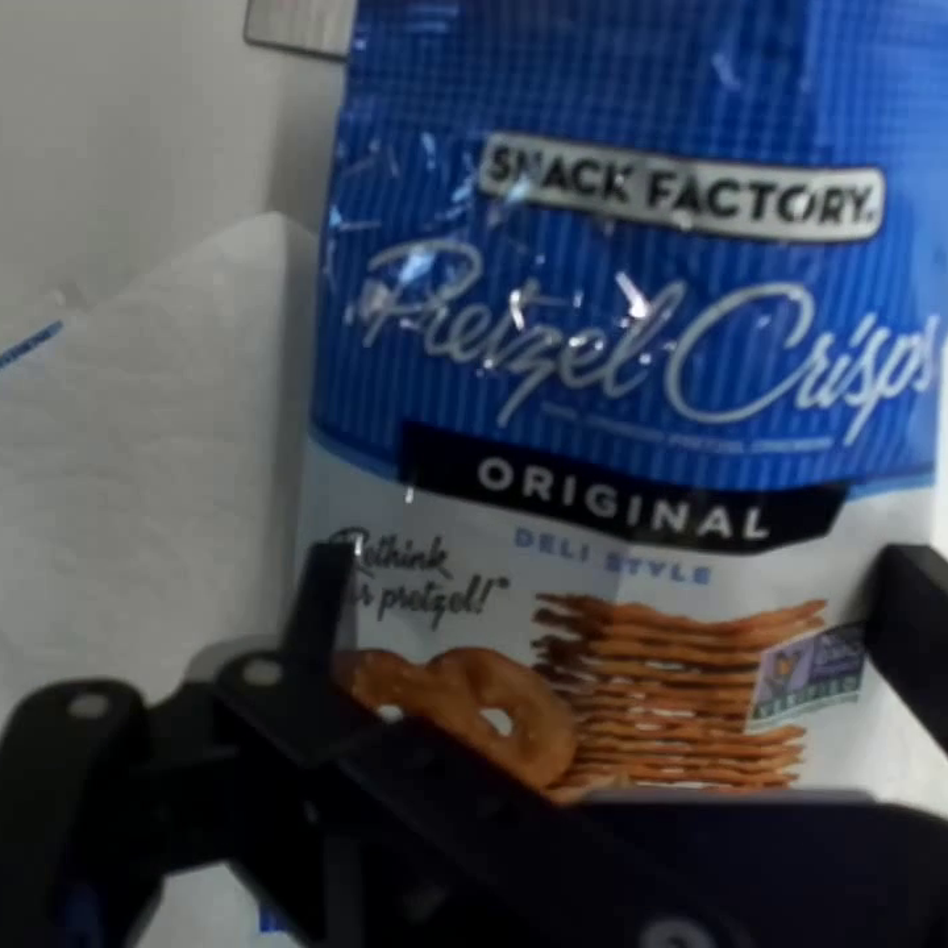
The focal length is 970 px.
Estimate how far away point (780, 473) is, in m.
0.134
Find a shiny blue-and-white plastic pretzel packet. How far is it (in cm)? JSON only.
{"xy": [622, 356], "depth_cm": 13.1}
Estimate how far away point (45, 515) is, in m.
0.188
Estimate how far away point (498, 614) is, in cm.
14.5
